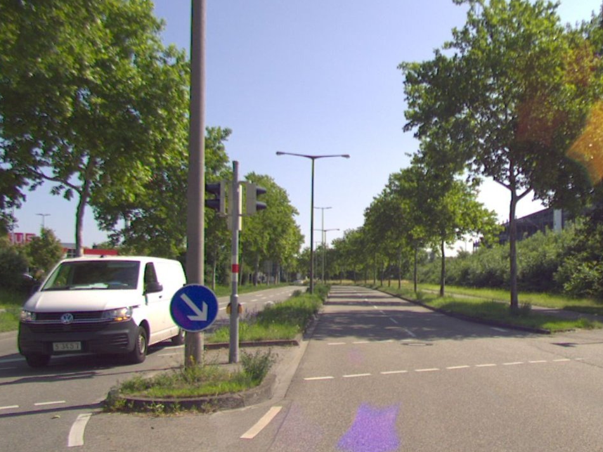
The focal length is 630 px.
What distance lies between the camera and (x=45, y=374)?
10.7 m

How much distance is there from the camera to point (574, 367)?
11375 mm

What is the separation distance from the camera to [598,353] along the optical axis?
44.9 feet

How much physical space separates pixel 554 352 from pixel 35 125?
69.5ft

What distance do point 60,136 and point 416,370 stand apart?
20.8 m

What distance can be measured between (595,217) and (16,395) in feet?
91.1

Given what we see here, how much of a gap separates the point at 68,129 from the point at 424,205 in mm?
24187

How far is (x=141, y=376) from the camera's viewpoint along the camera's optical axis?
1022 centimetres

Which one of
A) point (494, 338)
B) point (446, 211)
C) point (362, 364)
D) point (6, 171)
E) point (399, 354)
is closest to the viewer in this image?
point (362, 364)

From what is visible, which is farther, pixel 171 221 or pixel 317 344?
pixel 171 221

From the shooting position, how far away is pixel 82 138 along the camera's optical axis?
31486 mm

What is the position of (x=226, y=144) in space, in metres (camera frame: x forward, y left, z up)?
(44.90, 4.80, 5.33)

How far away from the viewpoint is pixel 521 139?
995 inches

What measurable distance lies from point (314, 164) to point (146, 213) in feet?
39.4

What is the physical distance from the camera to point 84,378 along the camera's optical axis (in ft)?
33.0

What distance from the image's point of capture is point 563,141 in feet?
67.8

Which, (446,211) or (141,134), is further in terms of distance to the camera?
(446,211)

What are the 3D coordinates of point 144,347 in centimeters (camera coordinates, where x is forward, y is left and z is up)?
(1189, 275, -212)

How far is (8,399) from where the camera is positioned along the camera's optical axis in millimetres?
8427

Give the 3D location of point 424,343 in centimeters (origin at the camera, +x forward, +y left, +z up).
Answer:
(1552, -310, -287)

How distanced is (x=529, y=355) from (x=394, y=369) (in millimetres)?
4168

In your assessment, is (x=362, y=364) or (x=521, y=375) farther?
(x=362, y=364)

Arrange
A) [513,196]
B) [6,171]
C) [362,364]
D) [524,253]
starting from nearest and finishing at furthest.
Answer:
[362,364] → [513,196] → [6,171] → [524,253]
